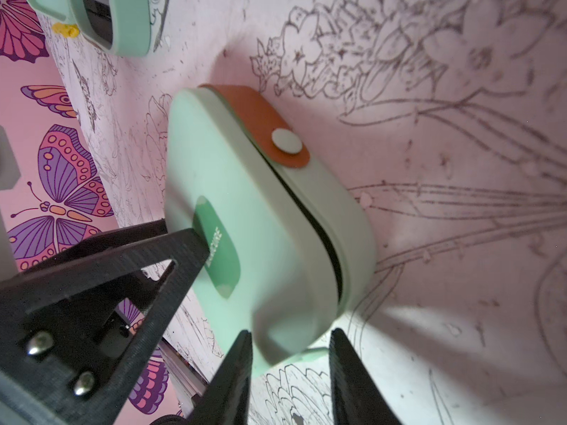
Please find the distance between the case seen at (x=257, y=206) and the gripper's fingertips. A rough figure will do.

approximately 54 mm

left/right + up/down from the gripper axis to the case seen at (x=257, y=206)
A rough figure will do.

left by 12 mm, up by 52 mm

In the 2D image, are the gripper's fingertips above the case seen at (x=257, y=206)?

no

